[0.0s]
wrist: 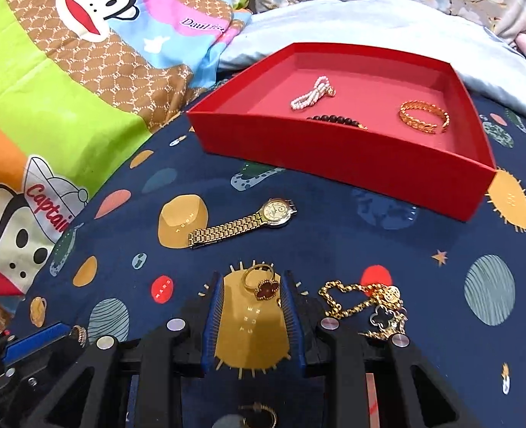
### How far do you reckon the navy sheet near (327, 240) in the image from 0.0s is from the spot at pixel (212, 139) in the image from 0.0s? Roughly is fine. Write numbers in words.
one hundred thirty-two millimetres

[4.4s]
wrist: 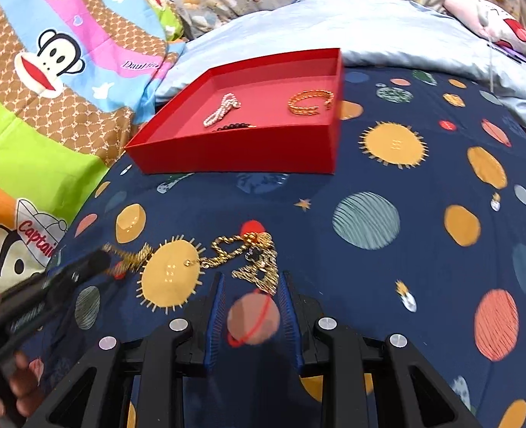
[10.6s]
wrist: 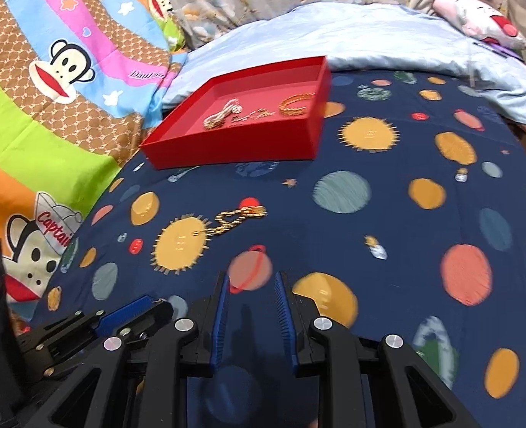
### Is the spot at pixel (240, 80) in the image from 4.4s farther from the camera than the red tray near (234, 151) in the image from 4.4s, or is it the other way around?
the spot at pixel (240, 80) in the image from 4.4s

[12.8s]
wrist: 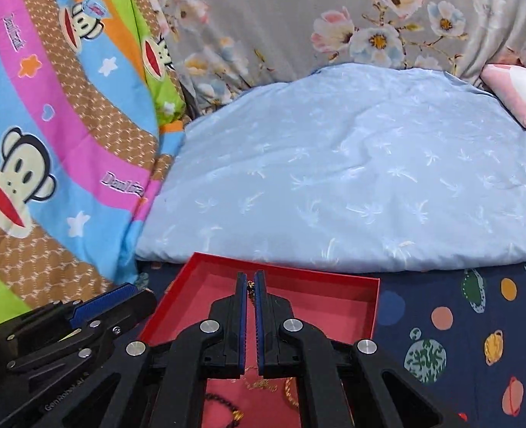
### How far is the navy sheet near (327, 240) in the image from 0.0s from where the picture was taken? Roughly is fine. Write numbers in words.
one hundred forty-five millimetres

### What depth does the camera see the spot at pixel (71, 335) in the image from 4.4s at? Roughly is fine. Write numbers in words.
one hundred sixty-two millimetres

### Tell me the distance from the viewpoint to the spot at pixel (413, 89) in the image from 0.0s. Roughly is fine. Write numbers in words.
two hundred thirty-seven millimetres

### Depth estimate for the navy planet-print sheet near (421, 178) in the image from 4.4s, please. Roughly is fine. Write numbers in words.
one hundred sixty-seven millimetres

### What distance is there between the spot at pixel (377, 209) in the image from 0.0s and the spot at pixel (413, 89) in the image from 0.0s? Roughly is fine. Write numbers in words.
two hundred twenty-three millimetres

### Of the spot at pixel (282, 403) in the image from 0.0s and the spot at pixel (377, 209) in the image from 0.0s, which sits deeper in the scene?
the spot at pixel (377, 209) in the image from 0.0s

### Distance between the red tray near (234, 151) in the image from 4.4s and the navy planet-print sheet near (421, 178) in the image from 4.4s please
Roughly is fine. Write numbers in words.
one hundred sixty-five millimetres

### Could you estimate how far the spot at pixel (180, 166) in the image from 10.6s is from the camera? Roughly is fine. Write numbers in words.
three hundred ten millimetres

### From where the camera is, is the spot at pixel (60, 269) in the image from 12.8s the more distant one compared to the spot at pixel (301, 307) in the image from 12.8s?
yes

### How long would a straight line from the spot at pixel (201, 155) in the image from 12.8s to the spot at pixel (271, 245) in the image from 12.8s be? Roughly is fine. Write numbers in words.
three hundred seventy-two millimetres

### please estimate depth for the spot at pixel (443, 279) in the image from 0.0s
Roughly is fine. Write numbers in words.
one hundred eight millimetres

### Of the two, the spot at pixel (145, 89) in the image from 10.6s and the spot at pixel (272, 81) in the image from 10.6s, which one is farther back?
the spot at pixel (145, 89) in the image from 10.6s

